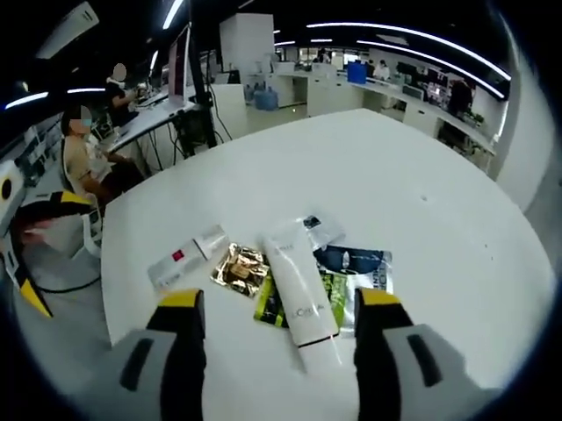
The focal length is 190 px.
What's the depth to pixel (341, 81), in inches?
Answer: 78.5 inches
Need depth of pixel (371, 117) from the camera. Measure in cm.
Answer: 67.4 centimetres
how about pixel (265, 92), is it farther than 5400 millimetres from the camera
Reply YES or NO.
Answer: NO
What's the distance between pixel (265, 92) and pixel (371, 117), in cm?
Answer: 296.2 centimetres
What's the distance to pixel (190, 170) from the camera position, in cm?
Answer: 39.6 centimetres
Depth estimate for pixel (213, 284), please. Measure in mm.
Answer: 204 millimetres
